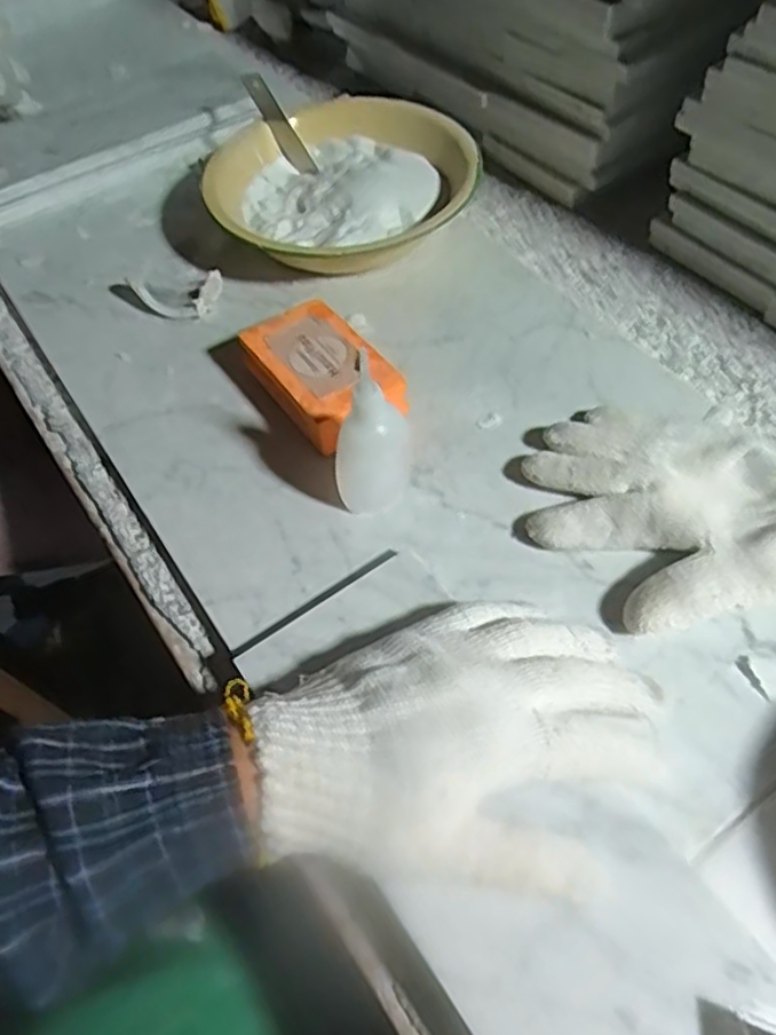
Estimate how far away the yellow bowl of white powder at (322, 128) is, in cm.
53.6
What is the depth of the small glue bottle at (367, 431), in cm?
37.9
